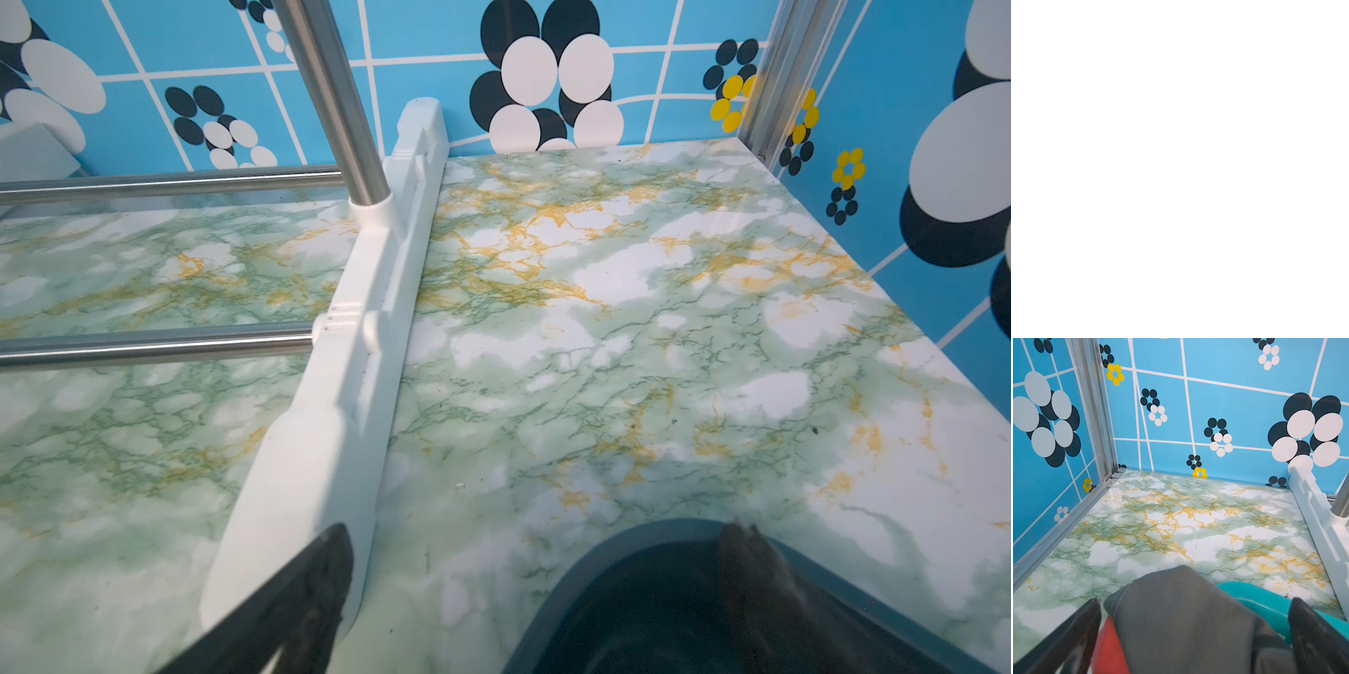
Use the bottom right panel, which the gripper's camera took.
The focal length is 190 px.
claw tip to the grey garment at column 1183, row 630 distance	0.01 m.
